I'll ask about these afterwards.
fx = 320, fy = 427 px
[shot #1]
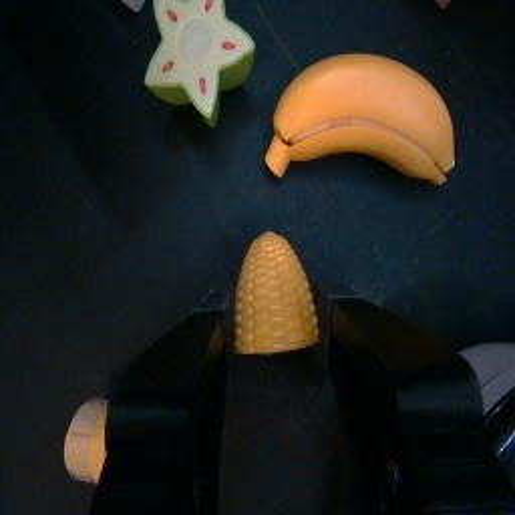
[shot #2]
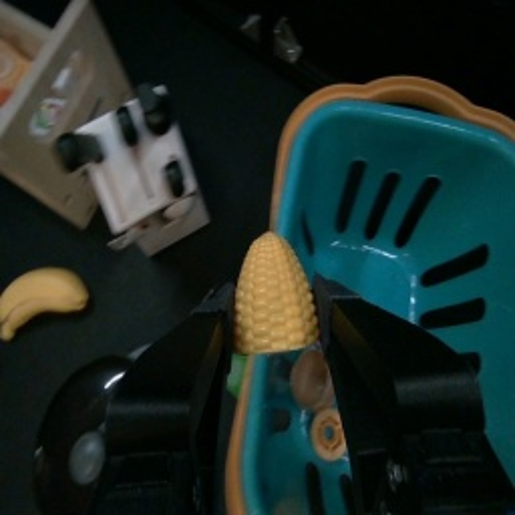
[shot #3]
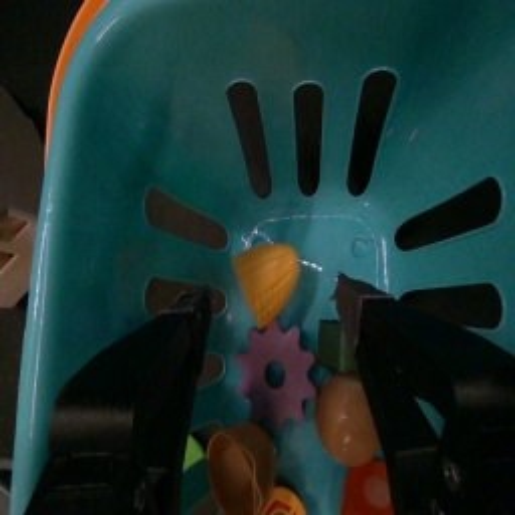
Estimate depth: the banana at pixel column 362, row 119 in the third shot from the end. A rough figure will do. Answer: It's about 14 cm away.
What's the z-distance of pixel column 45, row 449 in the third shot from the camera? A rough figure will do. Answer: Estimated at 10 cm.
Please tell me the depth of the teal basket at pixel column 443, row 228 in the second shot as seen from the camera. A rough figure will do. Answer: It's about 29 cm away.
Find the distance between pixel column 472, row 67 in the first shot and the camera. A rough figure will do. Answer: I'd say 16 cm.
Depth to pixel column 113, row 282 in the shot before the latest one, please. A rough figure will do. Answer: Close to 34 cm.
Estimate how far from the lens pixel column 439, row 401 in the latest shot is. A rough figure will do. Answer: Close to 8 cm.
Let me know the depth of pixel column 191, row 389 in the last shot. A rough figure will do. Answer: It's roughly 12 cm from the lens.
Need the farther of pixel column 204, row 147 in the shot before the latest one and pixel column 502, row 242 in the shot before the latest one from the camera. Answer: The farther one is pixel column 204, row 147 in the shot before the latest one.
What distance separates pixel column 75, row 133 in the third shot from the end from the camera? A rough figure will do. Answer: 17 cm or so.
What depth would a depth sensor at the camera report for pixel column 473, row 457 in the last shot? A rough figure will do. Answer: I'd say 7 cm.
